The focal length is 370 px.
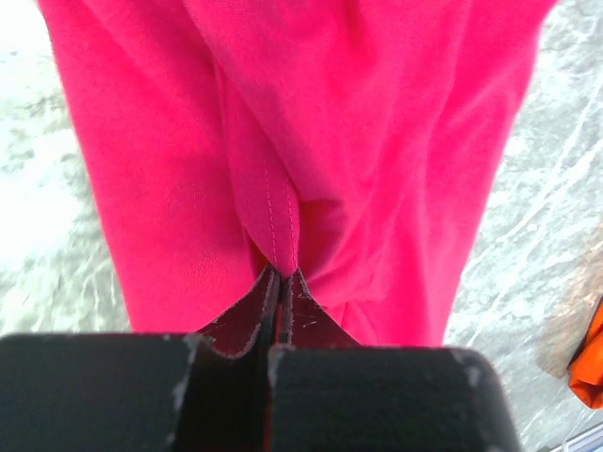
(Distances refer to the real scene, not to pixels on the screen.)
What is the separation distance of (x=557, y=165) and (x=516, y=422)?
329mm

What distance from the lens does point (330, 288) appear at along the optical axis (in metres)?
0.18

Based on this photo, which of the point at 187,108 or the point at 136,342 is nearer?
the point at 136,342

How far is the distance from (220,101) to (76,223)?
0.246ft

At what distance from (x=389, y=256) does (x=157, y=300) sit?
4.79 inches

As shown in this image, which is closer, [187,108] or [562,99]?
[187,108]

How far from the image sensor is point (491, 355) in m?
0.33

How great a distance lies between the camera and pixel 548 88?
21.2cm

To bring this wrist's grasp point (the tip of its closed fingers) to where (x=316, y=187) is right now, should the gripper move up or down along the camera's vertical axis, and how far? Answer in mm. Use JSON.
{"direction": "up", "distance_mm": 35}

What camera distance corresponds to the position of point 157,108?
0.14 m

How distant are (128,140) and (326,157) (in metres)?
0.08

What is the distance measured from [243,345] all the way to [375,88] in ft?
0.41

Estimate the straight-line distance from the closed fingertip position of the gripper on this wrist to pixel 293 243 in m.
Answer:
0.02

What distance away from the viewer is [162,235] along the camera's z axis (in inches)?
6.17

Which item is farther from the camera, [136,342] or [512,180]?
[512,180]

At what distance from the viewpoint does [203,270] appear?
170 millimetres

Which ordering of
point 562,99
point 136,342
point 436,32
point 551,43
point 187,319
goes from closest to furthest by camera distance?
point 136,342 → point 436,32 → point 187,319 → point 551,43 → point 562,99

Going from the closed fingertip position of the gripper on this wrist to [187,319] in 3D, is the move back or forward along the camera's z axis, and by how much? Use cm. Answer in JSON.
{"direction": "forward", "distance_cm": 2.8}

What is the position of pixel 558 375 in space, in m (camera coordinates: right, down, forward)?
(0.291, 0.165, 0.411)

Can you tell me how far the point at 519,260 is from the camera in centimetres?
27.8

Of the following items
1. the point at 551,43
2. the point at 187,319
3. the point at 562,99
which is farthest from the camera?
the point at 562,99

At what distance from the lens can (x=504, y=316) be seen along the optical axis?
0.31 m

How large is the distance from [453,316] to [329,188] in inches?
6.87

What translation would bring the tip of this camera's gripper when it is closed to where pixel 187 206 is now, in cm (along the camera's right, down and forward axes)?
(-4.2, -2.7, 0.8)

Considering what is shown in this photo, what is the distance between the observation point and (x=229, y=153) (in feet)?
0.51

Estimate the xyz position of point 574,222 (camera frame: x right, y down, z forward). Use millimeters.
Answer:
(214, -4, 285)

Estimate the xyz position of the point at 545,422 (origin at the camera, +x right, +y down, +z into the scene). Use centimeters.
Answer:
(31.3, 24.7, 46.4)
